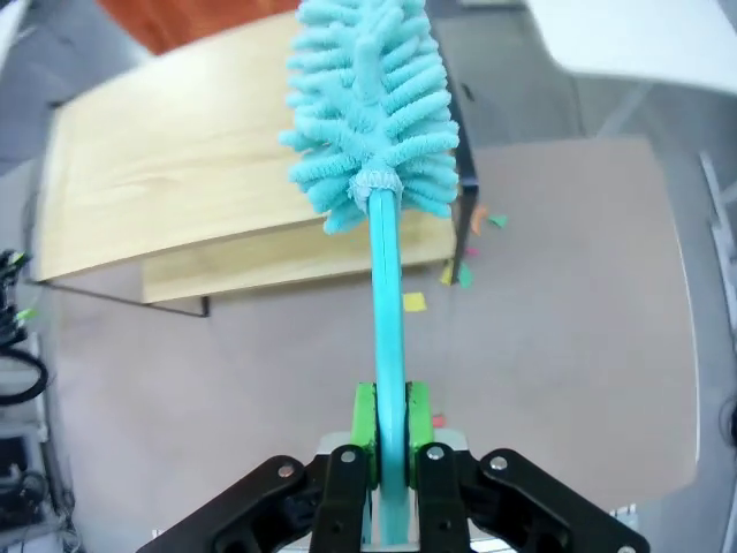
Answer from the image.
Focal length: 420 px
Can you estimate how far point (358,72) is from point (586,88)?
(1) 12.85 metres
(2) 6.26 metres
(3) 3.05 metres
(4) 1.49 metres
4
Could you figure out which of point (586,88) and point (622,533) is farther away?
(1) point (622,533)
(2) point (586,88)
2
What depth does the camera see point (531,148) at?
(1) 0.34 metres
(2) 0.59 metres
2
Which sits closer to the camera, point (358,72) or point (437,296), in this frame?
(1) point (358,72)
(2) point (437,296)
1
